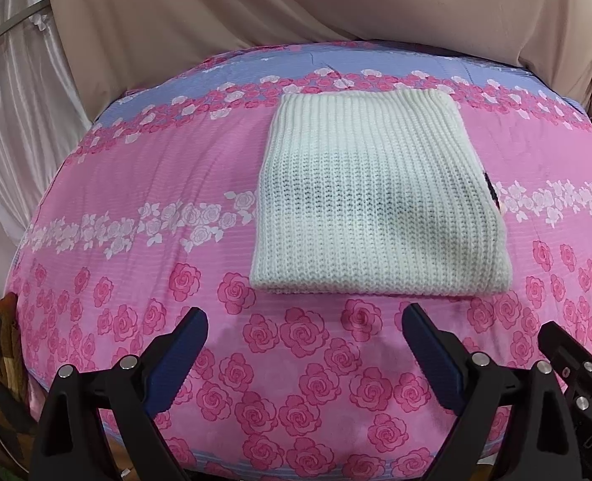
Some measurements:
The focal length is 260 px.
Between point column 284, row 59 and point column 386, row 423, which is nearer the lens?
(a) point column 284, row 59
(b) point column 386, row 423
b
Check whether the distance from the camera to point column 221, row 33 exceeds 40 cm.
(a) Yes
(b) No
a
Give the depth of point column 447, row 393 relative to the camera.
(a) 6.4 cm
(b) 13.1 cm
a
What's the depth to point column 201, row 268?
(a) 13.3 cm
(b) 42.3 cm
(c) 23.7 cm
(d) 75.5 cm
c
